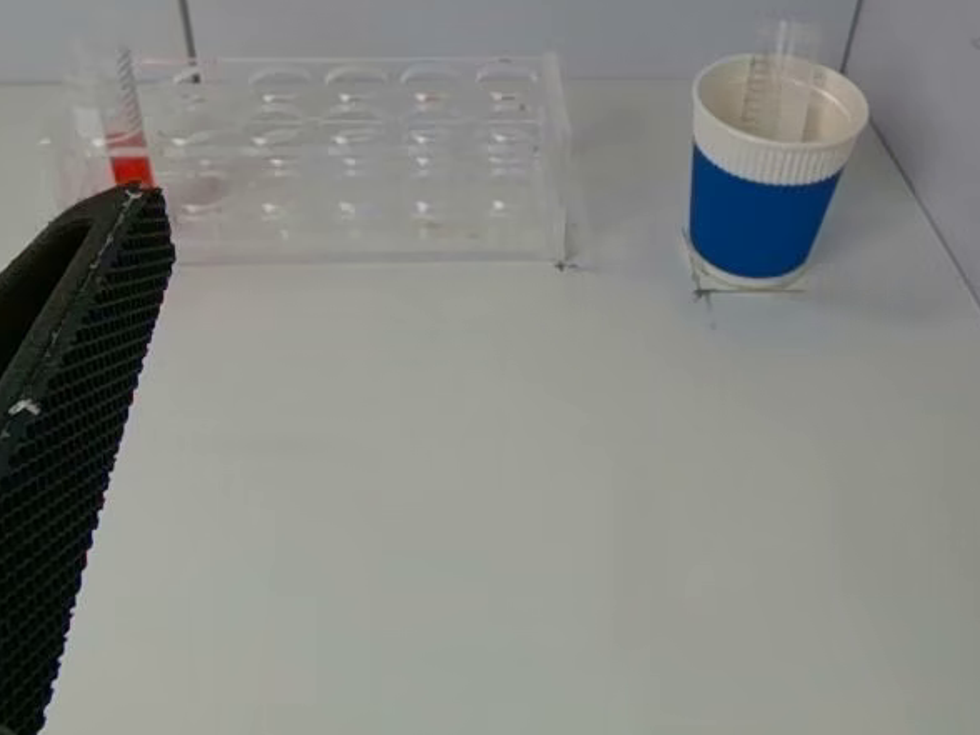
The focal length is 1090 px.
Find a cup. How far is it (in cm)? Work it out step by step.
Position in the image: (759, 180)
Edge pixels: (693, 168), (839, 173)
Span in the image = sqrt((839 - 693)^2 + (173 - 168)^2) = 146 px
Real span ≈ 6.3 cm
Depth = focal length * real span / span in the image = 1090 * 6.3 / 146 = 47.0 cm
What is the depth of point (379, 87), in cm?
63.3
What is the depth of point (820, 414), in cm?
45.3
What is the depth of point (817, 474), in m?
0.429
